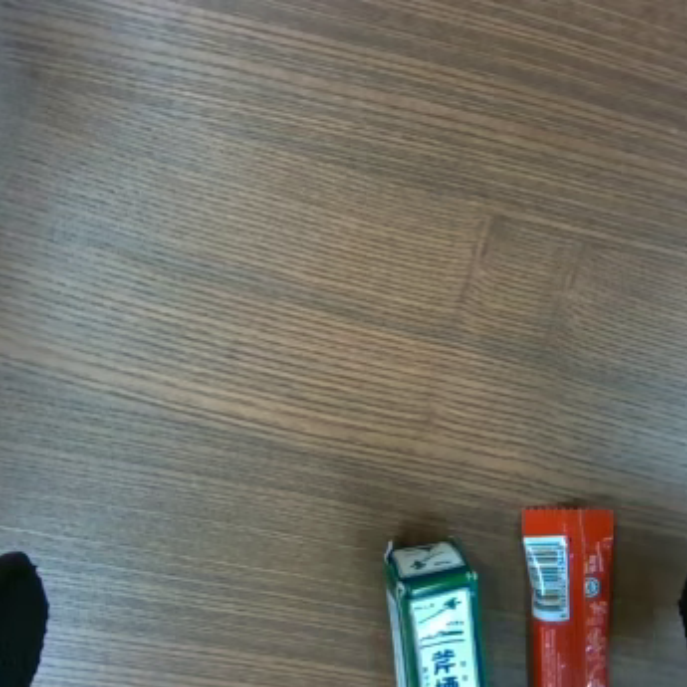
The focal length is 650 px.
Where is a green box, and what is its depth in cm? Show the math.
Pixel: (435, 606)
Opposite edges: (392, 634), (481, 625)
Size in pixels = sqrt((481 - 392)^2 + (634 - 625)^2) = 89 px
Real size ≈ 3.2 cm
Depth = focal length * real size / size in pixels = 650 * 3.2 / 89 = 23.4 cm
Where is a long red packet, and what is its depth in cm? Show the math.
Pixel: (568, 534)
Opposite edges: (532, 612), (608, 612)
Size in pixels = 608 - 532 = 76 px
Real size ≈ 3.0 cm
Depth = focal length * real size / size in pixels = 650 * 3.0 / 76 = 25.7 cm
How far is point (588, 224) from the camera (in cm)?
24.2
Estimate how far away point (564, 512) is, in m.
0.249
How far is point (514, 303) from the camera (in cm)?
24.3
